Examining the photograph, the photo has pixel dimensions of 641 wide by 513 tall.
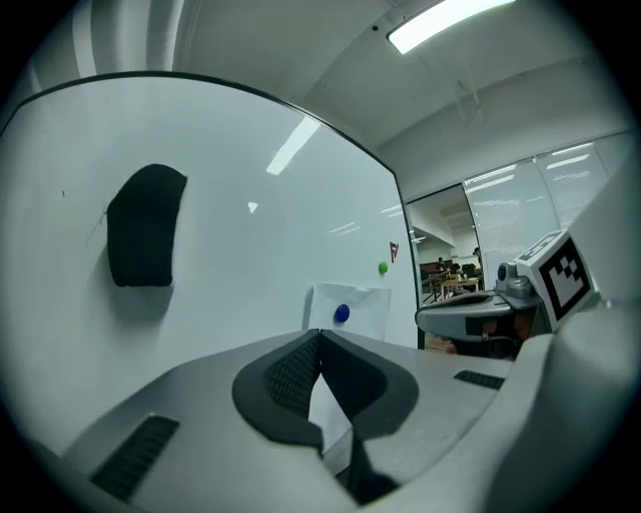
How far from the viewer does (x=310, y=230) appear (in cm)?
23.0

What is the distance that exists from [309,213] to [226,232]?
126 mm

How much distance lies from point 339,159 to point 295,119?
127 millimetres

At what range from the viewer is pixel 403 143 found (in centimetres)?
217.0

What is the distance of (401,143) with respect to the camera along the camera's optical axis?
219.5 centimetres

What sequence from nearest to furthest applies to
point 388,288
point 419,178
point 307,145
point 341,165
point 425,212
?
point 307,145 < point 341,165 < point 388,288 < point 419,178 < point 425,212

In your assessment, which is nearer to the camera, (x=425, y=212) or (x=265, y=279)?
(x=265, y=279)

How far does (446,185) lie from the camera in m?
1.79

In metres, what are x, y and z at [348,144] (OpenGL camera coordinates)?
(0.073, 0.300, -0.348)

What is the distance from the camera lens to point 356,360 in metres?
0.07

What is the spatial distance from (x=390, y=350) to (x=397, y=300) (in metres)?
0.35

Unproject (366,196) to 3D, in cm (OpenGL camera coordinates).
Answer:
(11.1, 14.7, -34.8)

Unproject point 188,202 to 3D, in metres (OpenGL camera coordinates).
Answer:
(-0.146, 0.059, -0.131)

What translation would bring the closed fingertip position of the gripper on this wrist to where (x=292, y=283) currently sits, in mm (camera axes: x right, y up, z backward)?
(-45, 18, -88)

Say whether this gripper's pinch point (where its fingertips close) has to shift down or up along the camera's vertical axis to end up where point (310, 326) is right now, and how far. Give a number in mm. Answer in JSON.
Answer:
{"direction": "down", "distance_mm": 46}

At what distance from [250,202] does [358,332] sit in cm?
27.6

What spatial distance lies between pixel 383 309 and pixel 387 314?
24 millimetres

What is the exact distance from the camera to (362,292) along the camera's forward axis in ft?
0.93

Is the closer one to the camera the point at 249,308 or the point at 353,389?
the point at 353,389

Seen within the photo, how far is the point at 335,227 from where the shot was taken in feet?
0.86

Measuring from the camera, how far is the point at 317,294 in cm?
22.0

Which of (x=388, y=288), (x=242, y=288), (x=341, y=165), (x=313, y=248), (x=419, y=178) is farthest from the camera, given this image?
(x=419, y=178)

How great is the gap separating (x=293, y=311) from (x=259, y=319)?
46 millimetres

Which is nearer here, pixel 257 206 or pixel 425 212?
pixel 257 206

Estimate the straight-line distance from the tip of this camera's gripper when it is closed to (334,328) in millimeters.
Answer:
134

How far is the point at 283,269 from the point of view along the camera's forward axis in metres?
0.19

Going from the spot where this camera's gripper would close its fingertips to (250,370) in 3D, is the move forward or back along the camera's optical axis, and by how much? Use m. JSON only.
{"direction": "back", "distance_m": 0.055}
